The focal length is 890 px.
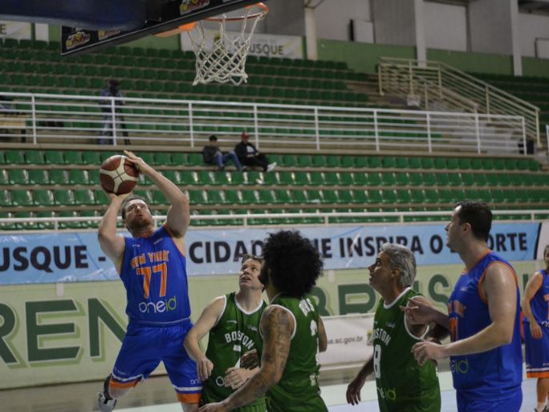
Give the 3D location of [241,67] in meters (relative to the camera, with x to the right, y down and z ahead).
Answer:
(-0.49, -2.03, 13.04)

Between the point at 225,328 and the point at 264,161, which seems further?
the point at 264,161

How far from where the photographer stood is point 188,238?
13.3m

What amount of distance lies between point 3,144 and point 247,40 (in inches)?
239

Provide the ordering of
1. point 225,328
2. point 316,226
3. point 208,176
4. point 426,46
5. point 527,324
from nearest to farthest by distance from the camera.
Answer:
point 225,328 < point 527,324 < point 316,226 < point 208,176 < point 426,46

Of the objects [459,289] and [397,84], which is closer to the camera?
[459,289]

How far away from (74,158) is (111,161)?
9.79m

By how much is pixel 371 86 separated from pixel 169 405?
16.1 meters

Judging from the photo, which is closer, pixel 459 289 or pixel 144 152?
pixel 459 289

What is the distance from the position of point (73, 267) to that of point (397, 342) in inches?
340

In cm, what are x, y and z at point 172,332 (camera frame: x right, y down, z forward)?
(-76, 95, 666)

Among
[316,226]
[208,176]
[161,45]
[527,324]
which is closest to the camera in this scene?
[527,324]

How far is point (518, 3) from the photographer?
29.4 meters

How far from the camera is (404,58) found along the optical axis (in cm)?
2668

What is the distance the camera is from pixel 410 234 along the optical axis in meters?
15.0

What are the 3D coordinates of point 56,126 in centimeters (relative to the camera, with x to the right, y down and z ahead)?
(-431, -157, 1755)

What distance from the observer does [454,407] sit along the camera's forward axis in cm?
920

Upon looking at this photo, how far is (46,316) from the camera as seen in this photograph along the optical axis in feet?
40.6

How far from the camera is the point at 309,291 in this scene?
4.33m

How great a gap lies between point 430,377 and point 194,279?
29.2 feet

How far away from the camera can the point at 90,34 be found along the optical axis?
7717 mm

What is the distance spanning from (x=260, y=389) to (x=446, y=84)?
2261cm

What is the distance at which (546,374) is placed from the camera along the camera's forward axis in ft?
28.8
